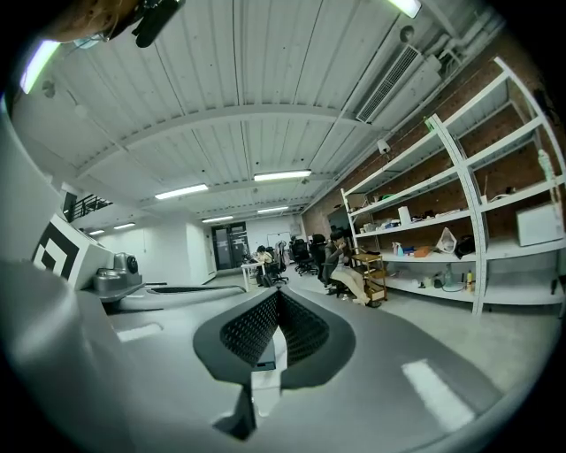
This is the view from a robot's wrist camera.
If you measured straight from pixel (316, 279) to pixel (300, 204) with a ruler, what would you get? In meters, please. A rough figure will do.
3.0m
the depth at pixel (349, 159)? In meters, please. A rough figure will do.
3.0m
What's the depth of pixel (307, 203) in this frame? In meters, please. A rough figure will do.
5.4m
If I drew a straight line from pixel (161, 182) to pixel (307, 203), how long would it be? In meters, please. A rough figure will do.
4.8m
